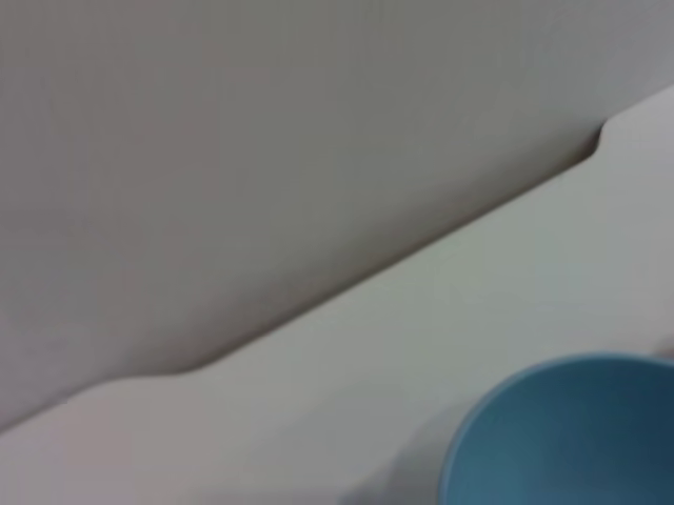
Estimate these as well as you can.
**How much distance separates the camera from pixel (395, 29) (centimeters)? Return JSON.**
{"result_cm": 30.4}

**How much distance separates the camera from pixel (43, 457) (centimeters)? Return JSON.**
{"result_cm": 30.4}

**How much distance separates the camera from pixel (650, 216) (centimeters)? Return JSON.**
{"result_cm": 41.1}

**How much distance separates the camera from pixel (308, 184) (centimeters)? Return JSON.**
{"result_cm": 33.5}

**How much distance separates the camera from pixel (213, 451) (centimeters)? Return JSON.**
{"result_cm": 30.3}

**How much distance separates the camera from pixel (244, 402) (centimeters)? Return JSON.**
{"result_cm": 32.1}

